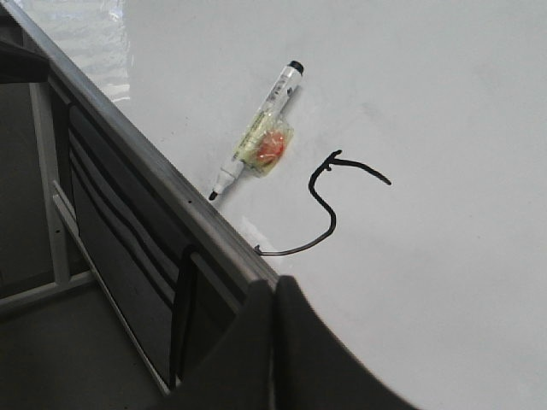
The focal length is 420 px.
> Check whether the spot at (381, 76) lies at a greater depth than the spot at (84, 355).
no
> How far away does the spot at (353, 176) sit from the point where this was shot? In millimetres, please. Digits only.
303
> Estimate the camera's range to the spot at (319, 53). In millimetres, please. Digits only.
368
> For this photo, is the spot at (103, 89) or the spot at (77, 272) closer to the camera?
spot at (103, 89)
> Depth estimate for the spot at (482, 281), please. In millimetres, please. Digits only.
242
